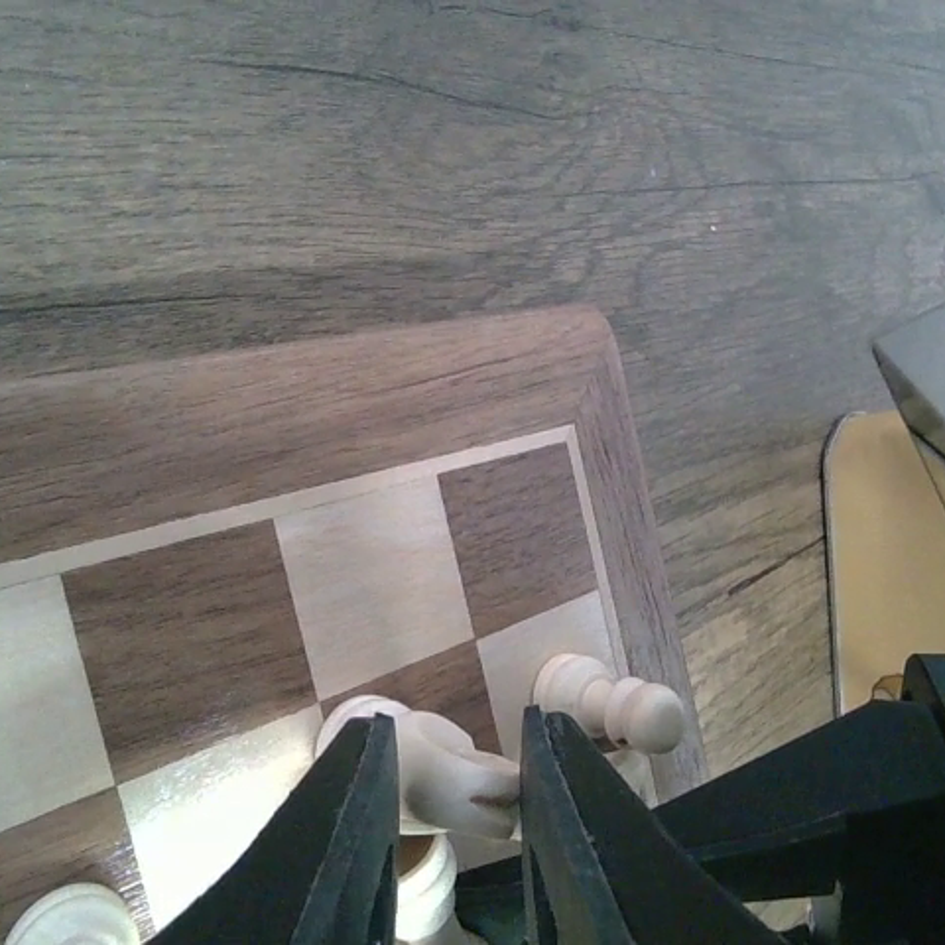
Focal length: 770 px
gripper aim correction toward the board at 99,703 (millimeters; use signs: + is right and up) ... (-49, 0)
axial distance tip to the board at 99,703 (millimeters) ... 10
